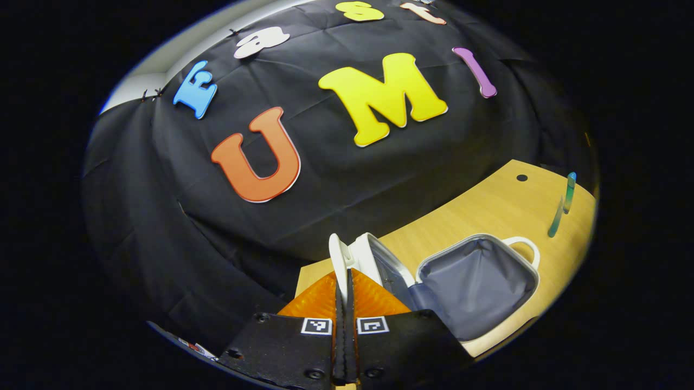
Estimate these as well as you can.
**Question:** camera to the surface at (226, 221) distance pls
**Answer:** 51.7 cm

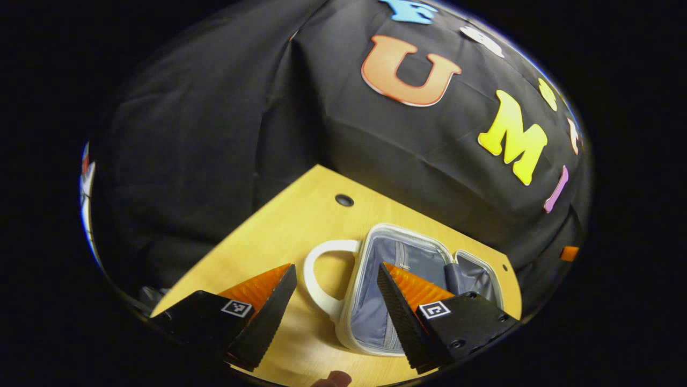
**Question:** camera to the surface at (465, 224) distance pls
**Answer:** 52.0 cm

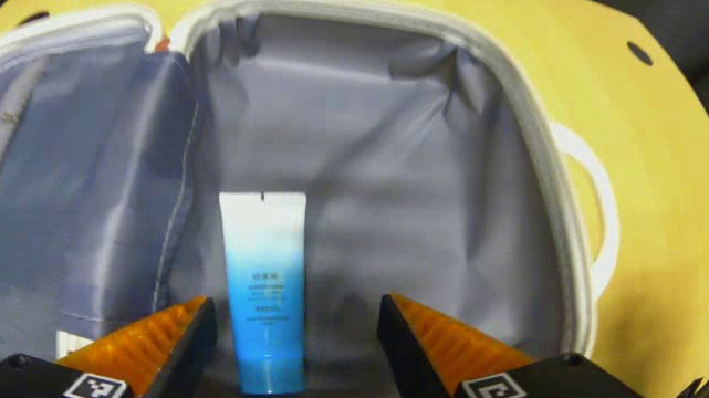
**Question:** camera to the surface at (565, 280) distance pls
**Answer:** 14.0 cm

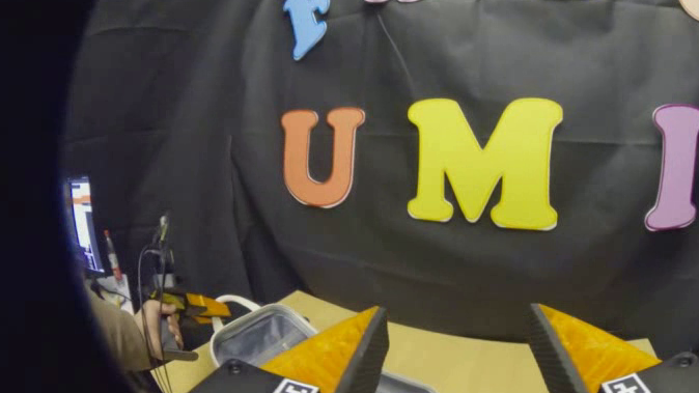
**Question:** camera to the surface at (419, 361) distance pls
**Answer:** 73.2 cm

